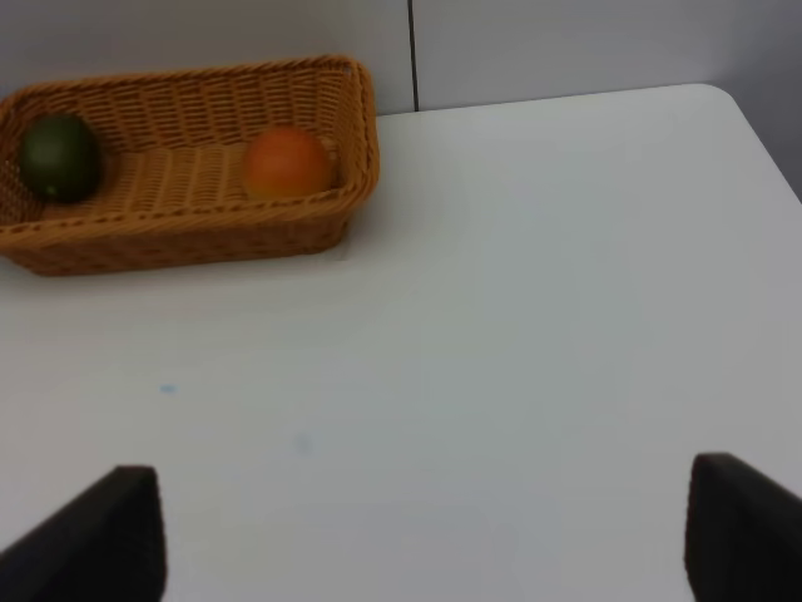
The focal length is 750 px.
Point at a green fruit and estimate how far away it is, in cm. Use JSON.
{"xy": [59, 149], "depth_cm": 56.5}
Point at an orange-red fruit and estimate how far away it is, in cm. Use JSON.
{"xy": [288, 163], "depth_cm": 54.3}
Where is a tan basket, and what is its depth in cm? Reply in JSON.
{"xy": [159, 222], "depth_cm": 48.8}
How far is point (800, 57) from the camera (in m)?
0.66
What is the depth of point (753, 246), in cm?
52.8
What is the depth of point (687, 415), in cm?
43.6
